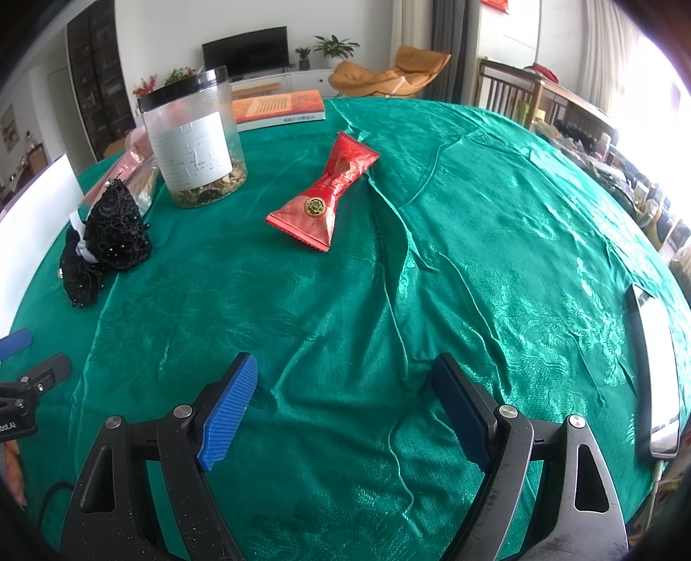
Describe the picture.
A gripper with blue pads reaches over a cloth-covered green table holding a red twisted packet, a clear jar with a black lid, an orange book, a black sparkly bow-like item and a phone, with a living room behind.
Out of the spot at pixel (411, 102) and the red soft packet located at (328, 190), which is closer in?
the red soft packet located at (328, 190)
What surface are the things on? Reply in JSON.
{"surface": "table", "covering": "shiny green tablecloth"}
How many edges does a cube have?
Twelve edges
